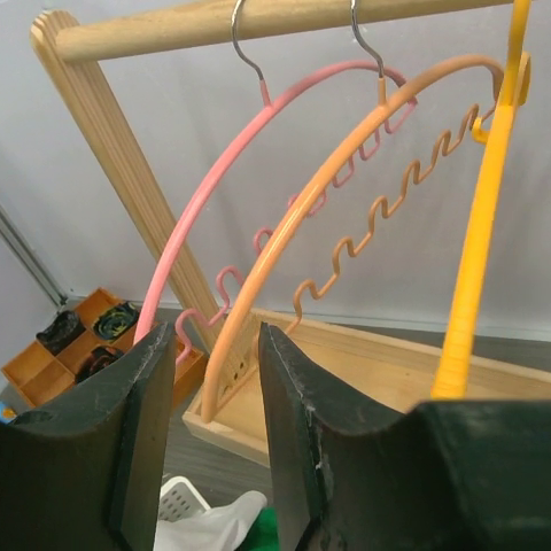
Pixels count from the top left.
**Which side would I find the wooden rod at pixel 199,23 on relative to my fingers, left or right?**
left

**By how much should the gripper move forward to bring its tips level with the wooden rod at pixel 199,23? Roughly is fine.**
about 10 in

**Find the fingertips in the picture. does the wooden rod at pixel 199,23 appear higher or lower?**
higher

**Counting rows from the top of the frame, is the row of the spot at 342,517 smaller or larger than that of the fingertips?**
larger

